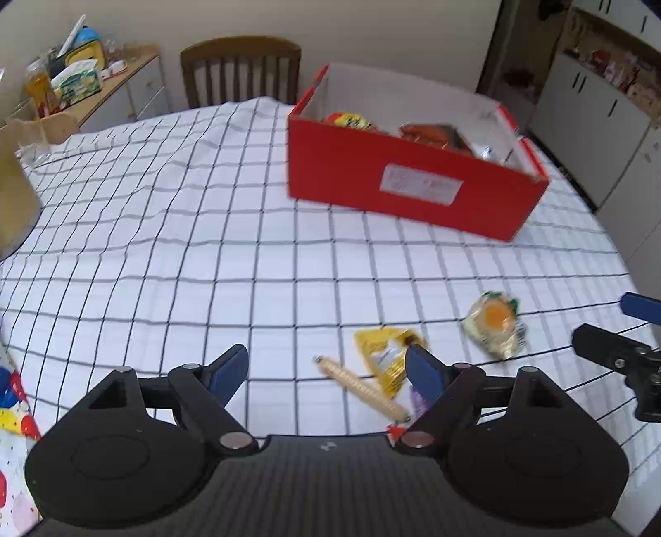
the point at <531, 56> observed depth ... 176.4 centimeters.
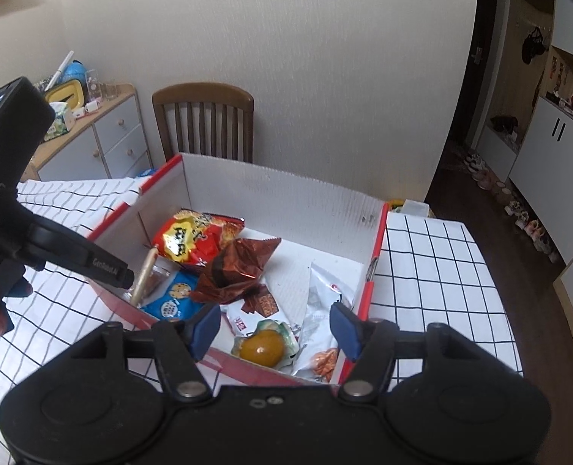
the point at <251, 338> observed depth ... 24.7 centimeters.
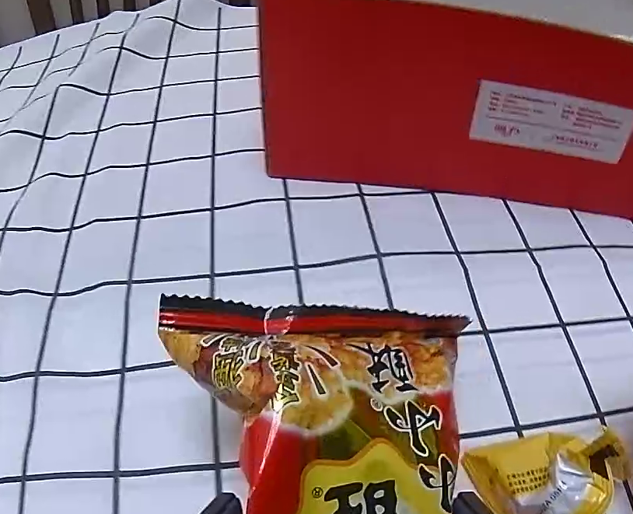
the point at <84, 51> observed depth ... 42.8 centimeters.
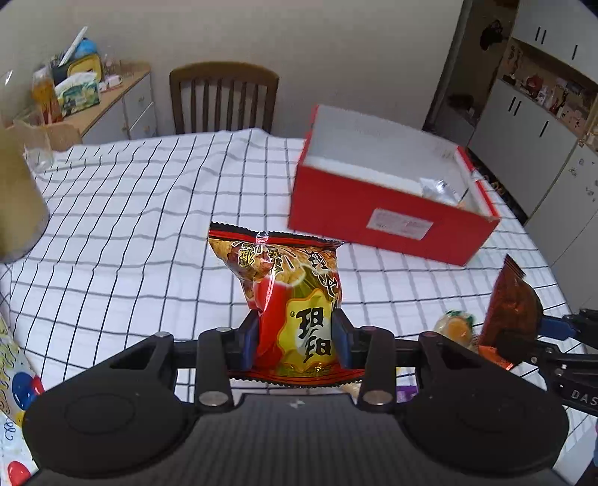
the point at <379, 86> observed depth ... 106.1 centimeters.
